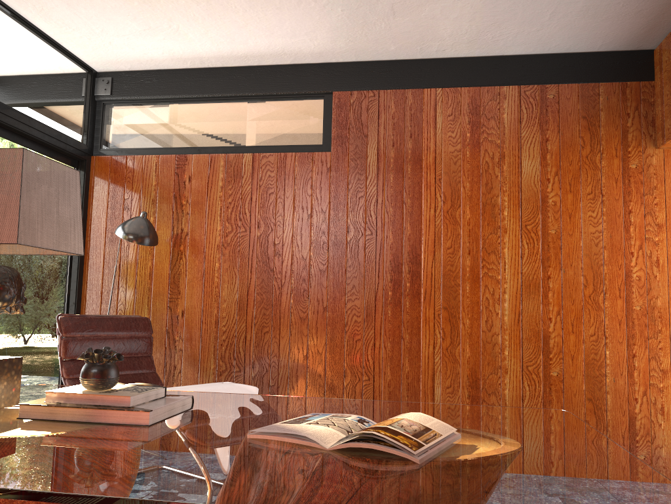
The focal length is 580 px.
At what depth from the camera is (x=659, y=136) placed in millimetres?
3452

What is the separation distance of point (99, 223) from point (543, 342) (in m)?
3.00

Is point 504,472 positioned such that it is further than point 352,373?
No

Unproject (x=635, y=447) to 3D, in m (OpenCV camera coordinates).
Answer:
(1.72, 1.12, 3.33)

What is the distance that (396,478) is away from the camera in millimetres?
1054

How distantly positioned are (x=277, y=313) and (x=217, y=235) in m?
0.66

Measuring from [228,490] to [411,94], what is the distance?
3.20 metres

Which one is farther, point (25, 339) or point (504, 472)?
point (25, 339)

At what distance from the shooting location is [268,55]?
378cm

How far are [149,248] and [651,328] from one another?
317cm

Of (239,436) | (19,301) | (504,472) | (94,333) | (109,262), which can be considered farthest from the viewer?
(109,262)

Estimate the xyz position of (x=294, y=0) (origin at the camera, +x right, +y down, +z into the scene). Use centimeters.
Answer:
(-22, -134, 310)

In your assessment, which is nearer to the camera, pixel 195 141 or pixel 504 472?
pixel 504 472

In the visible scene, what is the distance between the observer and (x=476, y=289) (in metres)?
3.56

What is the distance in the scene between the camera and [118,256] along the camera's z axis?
394 centimetres

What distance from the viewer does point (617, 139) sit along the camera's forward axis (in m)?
3.53

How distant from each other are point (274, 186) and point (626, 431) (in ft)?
8.48

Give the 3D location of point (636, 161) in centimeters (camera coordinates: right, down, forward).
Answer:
(181, -54, 350)

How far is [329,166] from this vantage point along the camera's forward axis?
3.78 metres

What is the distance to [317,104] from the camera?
388 cm

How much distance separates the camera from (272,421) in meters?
1.56

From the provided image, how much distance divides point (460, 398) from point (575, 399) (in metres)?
0.66

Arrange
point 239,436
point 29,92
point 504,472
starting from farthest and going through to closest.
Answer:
point 29,92 > point 239,436 > point 504,472
